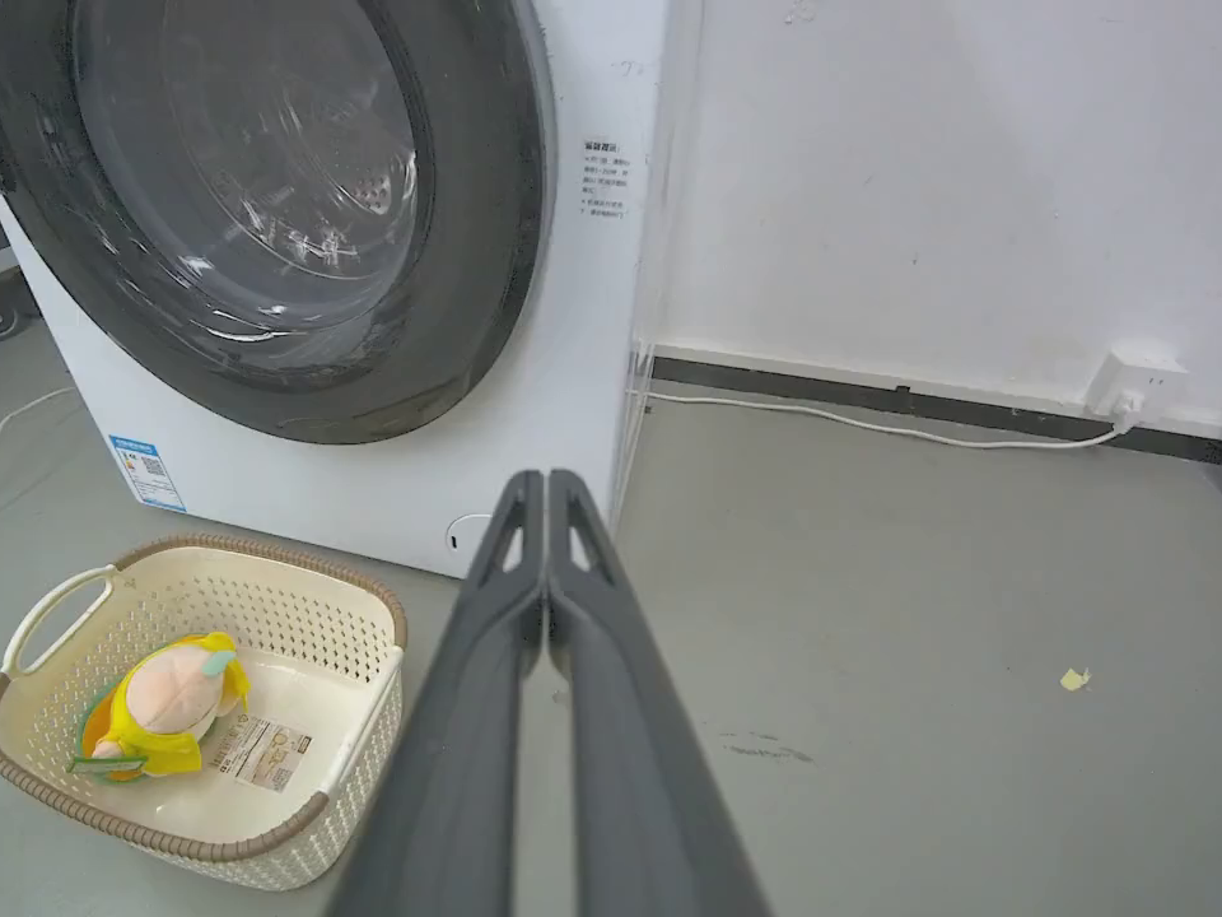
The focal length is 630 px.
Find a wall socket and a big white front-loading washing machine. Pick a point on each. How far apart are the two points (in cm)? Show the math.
Wall socket: at (1141, 371), depth ≈ 81.9 cm
Big white front-loading washing machine: at (332, 195), depth ≈ 49.9 cm
Gap across the image ≈ 99.6 cm
Depth gap = 81.9 − 49.9 = 32.0 cm
Straight-line distance = √(gap across the image² + depth gap²) = √(99.6² + 32.0²) = 104.6 cm
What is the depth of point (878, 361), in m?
0.96
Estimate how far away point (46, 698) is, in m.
0.50
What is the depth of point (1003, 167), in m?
0.76
